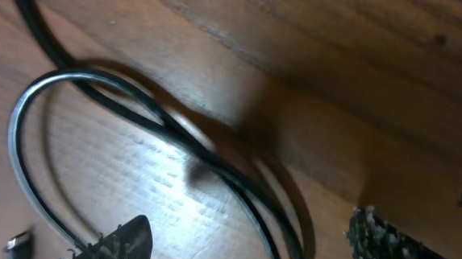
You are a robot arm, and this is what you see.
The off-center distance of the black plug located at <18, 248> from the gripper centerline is 0.126 metres left.
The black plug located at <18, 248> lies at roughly 0.146 metres from the camera.
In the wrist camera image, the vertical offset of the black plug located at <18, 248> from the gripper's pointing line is 0.043 metres down.
